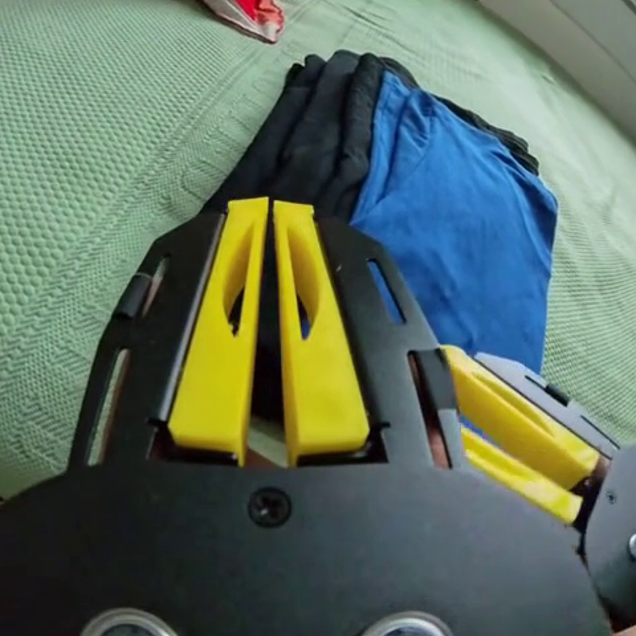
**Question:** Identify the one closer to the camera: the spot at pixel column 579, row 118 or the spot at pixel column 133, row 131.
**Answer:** spot at pixel column 133, row 131

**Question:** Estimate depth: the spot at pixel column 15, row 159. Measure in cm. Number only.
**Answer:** 21.5

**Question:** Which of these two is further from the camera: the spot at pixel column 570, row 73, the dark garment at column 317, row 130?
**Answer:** spot at pixel column 570, row 73

